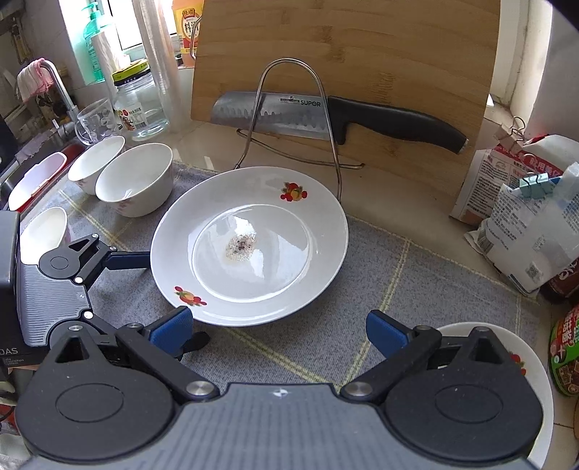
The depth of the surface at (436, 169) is 20.9 centimeters.
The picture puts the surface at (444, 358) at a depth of 7.3 centimeters.
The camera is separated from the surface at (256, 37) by 23.7 centimeters.
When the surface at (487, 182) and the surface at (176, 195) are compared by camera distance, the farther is the surface at (176, 195).
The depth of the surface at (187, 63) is 38.1 centimeters.
